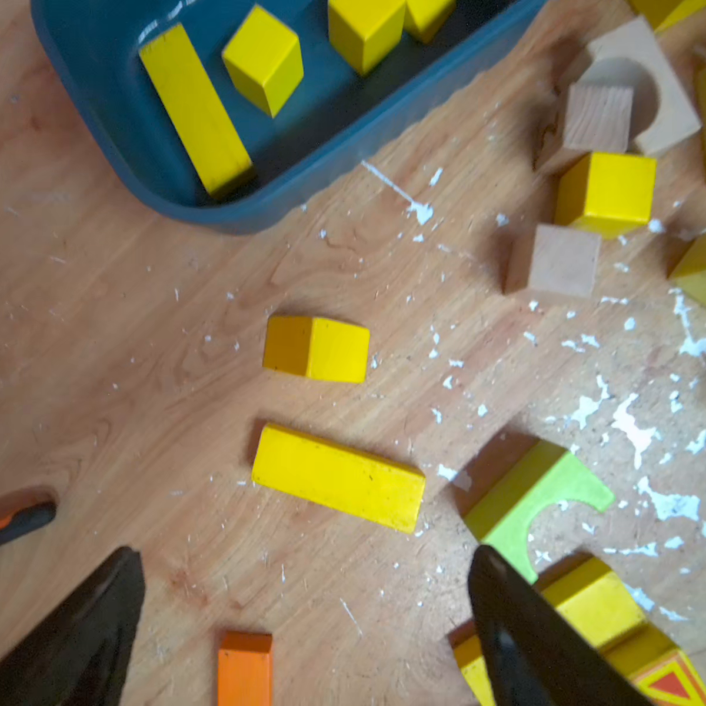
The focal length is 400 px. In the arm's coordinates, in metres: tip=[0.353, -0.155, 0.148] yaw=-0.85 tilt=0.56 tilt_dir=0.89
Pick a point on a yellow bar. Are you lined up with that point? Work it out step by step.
Yellow bar: pixel (368, 486)
Spot straight below the gripper: (325, 461)
Error right in the image ≈ 0.023 m
Error up in the image ≈ -0.012 m
Image right, in the arm's axes = (cos(yaw), sin(yaw)) = (cos(-0.85), sin(-0.85)) = (0.660, -0.751)
Image up, in the arm's axes = (-sin(yaw), cos(yaw)) = (0.751, 0.660)
Move = error right × image right + error up × image up = 0.023 × (0.660, -0.751) + (-0.012) × (0.751, 0.660) = (0.006, -0.025) m
Goal = tip + move = (0.353, -0.155) + (0.006, -0.025) = (0.359, -0.180) m
Length of the move = √(0.006² + (-0.025)²) = 0.026 m
Lined up (within 0.02 m)? 0.026 ≥ 0.02, so no
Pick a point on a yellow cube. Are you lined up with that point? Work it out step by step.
Yellow cube: pixel (262, 57)
Spot straight below the gripper: (325, 461)
Error right in the image ≈ -0.030 m
Error up in the image ≈ 0.196 m
Image right, in the arm's axes = (cos(yaw), sin(yaw)) = (cos(-0.85), sin(-0.85)) = (0.660, -0.751)
Image up, in the arm's axes = (-sin(yaw), cos(yaw)) = (0.751, 0.660)
Move = error right × image right + error up × image up = -0.030 × (0.660, -0.751) + 0.196 × (0.751, 0.660) = (0.127, 0.152) m
Goal = tip + move = (0.353, -0.155) + (0.127, 0.152) = (0.480, -0.003) m
Length of the move = √(0.127² + 0.152²) = 0.198 m
Lined up (within 0.02 m)? 0.198 ≥ 0.02, so no
